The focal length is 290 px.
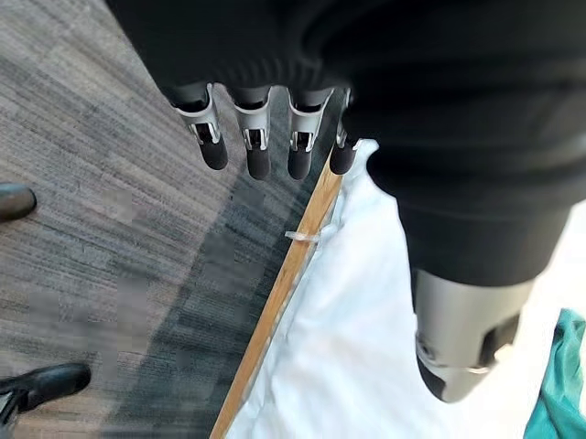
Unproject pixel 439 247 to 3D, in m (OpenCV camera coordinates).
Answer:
(0.030, 0.002, 0.062)

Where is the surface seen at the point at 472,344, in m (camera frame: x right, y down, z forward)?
(0.043, 0.027, 0.071)

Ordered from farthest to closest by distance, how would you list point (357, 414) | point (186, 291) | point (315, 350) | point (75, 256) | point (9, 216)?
point (186, 291)
point (75, 256)
point (9, 216)
point (315, 350)
point (357, 414)

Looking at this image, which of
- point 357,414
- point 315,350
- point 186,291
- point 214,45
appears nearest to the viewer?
point 214,45

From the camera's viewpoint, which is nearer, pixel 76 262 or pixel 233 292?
pixel 76 262

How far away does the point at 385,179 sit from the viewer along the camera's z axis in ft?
0.21

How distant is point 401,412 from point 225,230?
50.8cm

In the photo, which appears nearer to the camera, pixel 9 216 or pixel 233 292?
pixel 9 216

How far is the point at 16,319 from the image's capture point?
49.5 centimetres

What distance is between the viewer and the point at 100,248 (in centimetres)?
55.0

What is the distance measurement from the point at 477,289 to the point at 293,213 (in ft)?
2.40

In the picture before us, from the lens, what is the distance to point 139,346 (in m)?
0.60

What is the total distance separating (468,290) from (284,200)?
0.71 m

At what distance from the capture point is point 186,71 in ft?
0.24

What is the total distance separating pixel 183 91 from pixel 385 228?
14.57 inches

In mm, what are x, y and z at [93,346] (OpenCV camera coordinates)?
(-401, 215, 561)

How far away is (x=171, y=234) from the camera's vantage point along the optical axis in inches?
24.17

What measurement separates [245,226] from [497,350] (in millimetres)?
666

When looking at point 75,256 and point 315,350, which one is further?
point 75,256

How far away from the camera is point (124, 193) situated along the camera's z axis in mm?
560

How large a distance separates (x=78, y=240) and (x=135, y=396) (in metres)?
0.35

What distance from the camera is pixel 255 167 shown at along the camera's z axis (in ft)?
0.58

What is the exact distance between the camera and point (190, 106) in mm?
119
